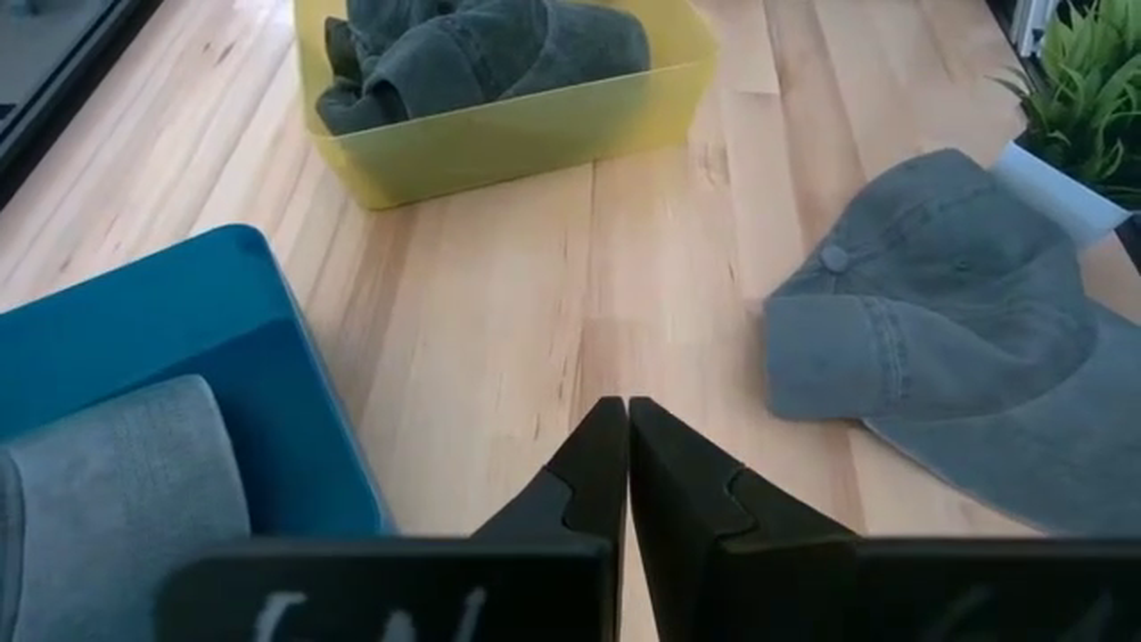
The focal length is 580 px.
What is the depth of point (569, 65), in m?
0.346
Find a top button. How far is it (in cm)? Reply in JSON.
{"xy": [833, 257], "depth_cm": 34.0}
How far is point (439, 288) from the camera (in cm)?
34.5
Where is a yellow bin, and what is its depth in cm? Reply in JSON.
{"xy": [410, 161], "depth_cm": 33.8}
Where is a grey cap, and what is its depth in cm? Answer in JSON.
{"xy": [940, 336], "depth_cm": 26.8}
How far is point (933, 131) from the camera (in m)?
0.424
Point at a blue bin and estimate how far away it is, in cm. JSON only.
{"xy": [191, 312], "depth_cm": 30.1}
